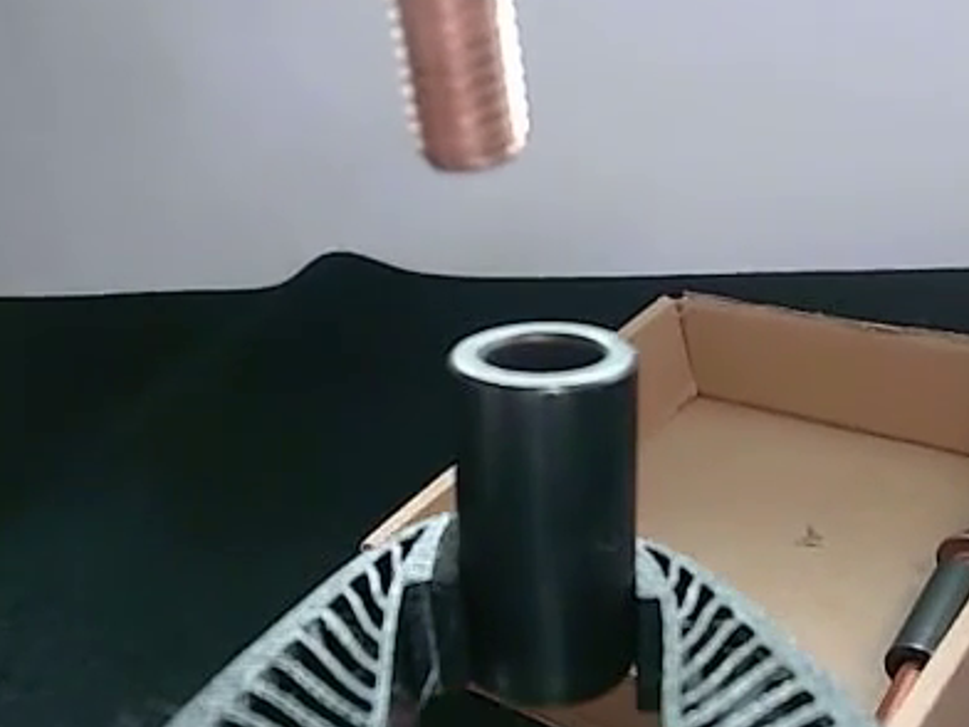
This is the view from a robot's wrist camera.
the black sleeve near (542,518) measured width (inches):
0.8
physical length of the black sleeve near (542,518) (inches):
1.7
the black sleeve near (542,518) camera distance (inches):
4.6
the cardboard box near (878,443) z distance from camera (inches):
14.6
